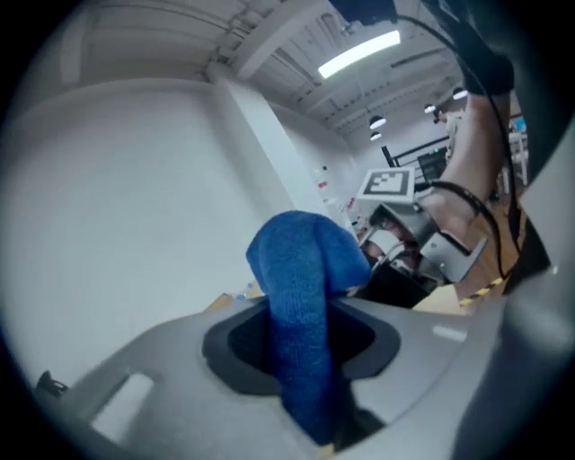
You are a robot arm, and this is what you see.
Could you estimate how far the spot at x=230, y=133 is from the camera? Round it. about 3 ft
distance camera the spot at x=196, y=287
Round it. about 2 ft
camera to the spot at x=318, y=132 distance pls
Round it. about 9 ft
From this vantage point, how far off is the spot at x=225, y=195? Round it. about 3 ft
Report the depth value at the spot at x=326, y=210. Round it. about 5 ft
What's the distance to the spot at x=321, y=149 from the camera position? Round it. about 8 ft
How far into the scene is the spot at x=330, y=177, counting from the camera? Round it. about 8 ft
